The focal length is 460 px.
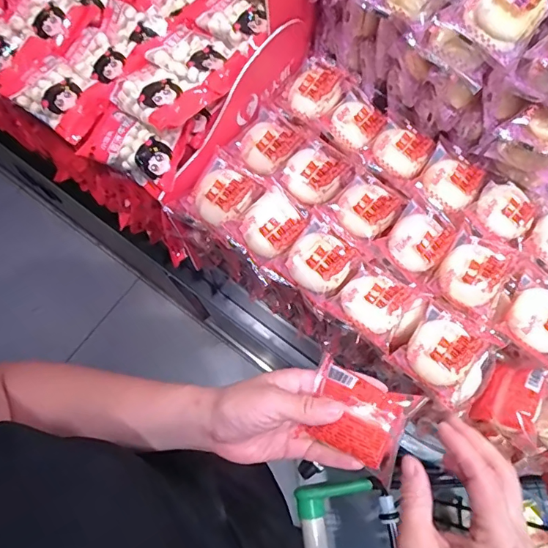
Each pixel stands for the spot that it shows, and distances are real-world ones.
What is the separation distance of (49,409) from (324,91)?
419 millimetres

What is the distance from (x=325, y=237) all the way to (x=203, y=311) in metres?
1.116

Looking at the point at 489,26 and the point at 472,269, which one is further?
the point at 472,269

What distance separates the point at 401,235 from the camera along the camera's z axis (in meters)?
0.453

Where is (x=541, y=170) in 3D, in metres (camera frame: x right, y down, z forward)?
(0.259, -0.101, 0.448)

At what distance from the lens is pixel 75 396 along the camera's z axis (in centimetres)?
41.3

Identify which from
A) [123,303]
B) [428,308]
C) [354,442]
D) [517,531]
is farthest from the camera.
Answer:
[123,303]

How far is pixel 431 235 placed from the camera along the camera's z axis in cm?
44.7

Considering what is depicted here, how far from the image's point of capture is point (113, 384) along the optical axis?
421 millimetres

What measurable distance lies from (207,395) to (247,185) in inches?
8.31

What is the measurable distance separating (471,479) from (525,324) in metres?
0.173

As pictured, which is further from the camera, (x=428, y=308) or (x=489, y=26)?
(x=428, y=308)

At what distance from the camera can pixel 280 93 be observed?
0.545 meters

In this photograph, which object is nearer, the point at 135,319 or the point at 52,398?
the point at 52,398

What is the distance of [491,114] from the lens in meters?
0.432

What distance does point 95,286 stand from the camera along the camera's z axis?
167.6 cm

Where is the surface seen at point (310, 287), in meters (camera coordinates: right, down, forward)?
(0.035, 0.013, 0.442)

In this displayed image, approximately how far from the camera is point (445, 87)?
0.437m

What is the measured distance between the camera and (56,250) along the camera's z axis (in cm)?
172.7

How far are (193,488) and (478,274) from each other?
322 millimetres

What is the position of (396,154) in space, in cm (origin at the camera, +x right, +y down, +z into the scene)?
(13.0, -12.7, 48.9)

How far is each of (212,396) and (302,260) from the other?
0.147 metres

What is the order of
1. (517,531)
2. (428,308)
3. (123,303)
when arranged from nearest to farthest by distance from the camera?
(517,531) < (428,308) < (123,303)
